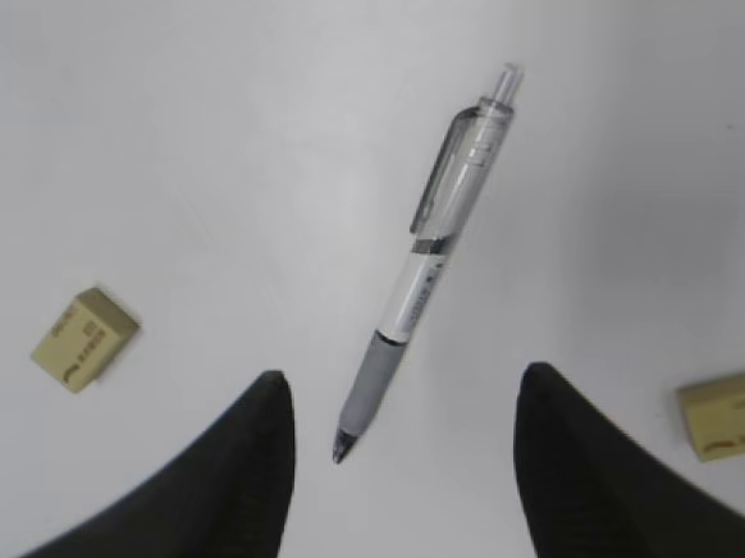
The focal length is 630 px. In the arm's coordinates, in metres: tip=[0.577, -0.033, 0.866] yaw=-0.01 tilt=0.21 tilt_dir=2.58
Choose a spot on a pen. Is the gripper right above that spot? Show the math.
Pen: at (476, 133)
Spot straight below the gripper: (449, 274)
Error right in the picture ≈ 0.008 m
Error up in the picture ≈ 0.045 m
Picture right, in the arm's axes = (cos(yaw), sin(yaw)) = (cos(-0.01), sin(-0.01)) = (1.000, -0.010)
Picture up, in the arm's axes = (-sin(yaw), cos(yaw)) = (0.010, 1.000)
Move = error right × picture right + error up × picture up = 0.008 × (1.000, -0.010) + 0.045 × (0.010, 1.000) = (0.008, 0.045) m
Goal = tip + move = (0.577, -0.033) + (0.008, 0.045) = (0.585, 0.012) m
Length of the move = √(0.008² + 0.045²) = 0.046 m
Lined up (within 0.02 m)? 0.046 ≥ 0.02, so no
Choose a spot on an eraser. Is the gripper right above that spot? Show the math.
Eraser: at (95, 326)
Spot straight below the gripper: (449, 274)
Error right in the picture ≈ -0.121 m
Error up in the picture ≈ -0.020 m
Picture right, in the arm's axes = (cos(yaw), sin(yaw)) = (cos(-0.01), sin(-0.01)) = (1.000, -0.010)
Picture up, in the arm's axes = (-sin(yaw), cos(yaw)) = (0.010, 1.000)
Move = error right × picture right + error up × picture up = -0.121 × (1.000, -0.010) + (-0.020) × (0.010, 1.000) = (-0.121, -0.019) m
Goal = tip + move = (0.577, -0.033) + (-0.121, -0.019) = (0.456, -0.052) m
Length of the move = √((-0.121)² + (-0.019)²) = 0.122 m
Lined up (within 0.02 m)? 0.122 ≥ 0.02, so no
